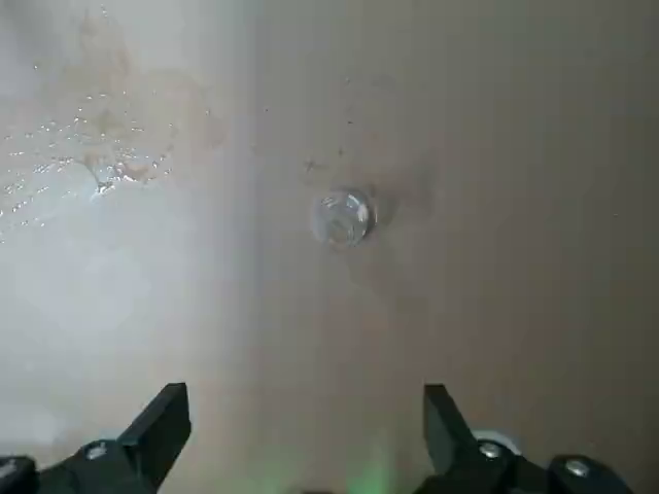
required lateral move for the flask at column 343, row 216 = right
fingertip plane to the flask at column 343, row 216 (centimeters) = 44
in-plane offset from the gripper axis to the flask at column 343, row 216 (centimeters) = right by 3, then up by 5
